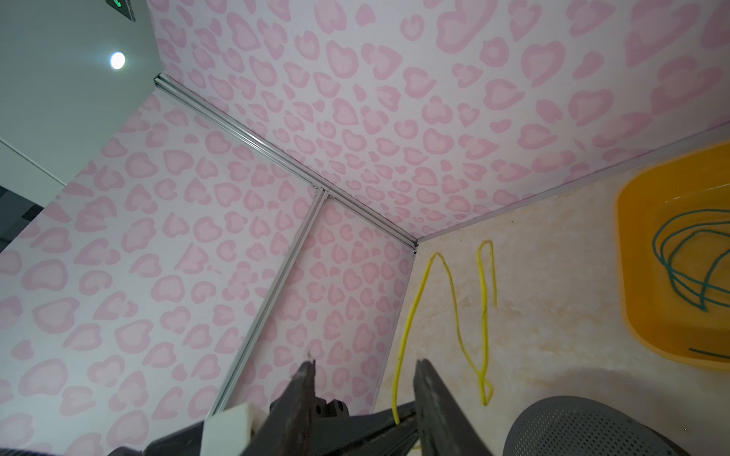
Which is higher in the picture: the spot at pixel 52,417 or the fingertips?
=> The fingertips.
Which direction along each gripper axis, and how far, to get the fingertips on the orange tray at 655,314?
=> Right 37.1 cm, down 14.6 cm, forward 17.6 cm.
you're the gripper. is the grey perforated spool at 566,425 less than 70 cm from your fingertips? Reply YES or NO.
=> YES.
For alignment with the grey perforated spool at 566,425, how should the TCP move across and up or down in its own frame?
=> Right 24.5 cm, down 24.4 cm.
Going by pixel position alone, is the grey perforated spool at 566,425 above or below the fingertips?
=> Below.
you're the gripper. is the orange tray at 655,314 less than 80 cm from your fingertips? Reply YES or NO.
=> YES.
